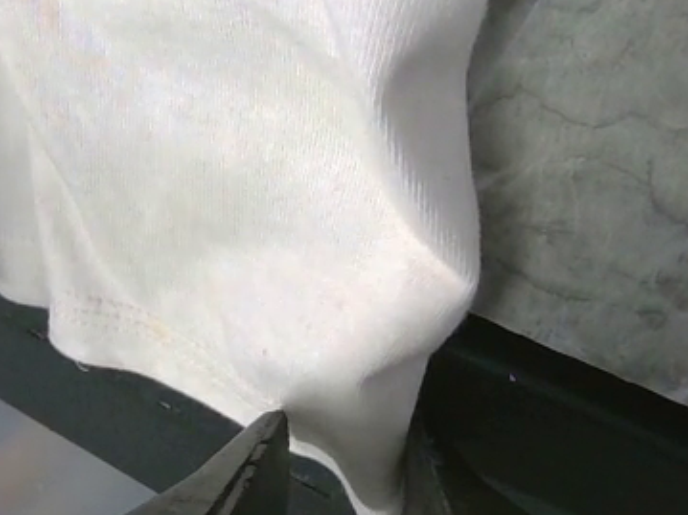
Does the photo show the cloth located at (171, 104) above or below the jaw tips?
above
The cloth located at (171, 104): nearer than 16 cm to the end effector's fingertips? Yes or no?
yes
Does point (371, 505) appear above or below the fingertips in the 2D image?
below
